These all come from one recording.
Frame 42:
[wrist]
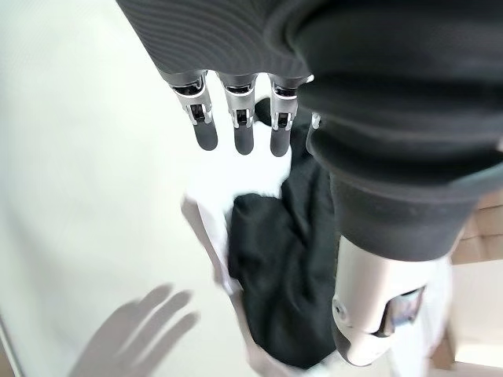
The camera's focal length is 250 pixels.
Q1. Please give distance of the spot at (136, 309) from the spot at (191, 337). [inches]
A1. 2.6 in

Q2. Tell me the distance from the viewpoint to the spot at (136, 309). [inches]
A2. 10.2 in

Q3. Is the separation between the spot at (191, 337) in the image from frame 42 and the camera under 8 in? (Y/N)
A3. N

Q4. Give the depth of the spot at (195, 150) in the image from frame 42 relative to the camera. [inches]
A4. 11.9 in

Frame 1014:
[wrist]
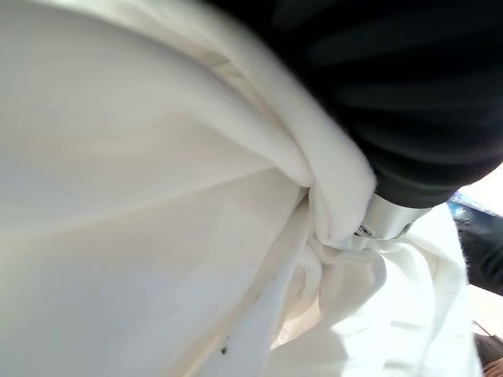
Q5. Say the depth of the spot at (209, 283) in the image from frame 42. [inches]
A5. 11.4 in

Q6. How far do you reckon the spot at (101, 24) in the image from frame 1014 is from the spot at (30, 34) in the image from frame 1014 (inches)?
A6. 0.8 in

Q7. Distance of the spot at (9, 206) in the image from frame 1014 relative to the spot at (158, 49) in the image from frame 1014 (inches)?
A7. 2.8 in

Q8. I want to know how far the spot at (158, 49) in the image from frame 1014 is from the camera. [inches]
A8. 2.8 in

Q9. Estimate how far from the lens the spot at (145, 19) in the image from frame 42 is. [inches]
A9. 2.5 in

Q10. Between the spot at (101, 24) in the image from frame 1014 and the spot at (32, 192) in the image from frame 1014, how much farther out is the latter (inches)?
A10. 0.8 in

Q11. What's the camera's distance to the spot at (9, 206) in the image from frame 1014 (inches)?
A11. 3.2 in

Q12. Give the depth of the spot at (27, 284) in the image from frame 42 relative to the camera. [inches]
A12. 10.1 in

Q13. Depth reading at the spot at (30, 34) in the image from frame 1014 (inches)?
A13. 2.5 in

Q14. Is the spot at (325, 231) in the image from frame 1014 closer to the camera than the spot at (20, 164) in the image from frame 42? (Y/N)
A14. Y

